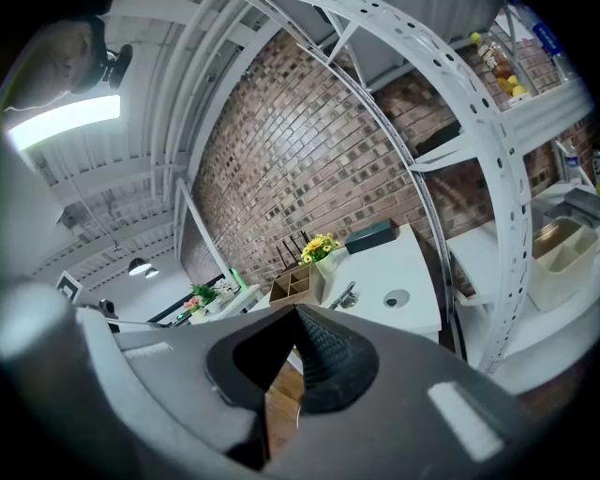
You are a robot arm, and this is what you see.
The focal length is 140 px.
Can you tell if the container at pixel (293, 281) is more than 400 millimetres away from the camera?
yes
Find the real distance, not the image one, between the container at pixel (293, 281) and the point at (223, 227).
1423 millimetres
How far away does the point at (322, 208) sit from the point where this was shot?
854 millimetres
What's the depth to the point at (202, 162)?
1398 millimetres
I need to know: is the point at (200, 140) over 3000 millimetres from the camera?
no
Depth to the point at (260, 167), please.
987 millimetres
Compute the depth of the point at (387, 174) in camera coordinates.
593 millimetres
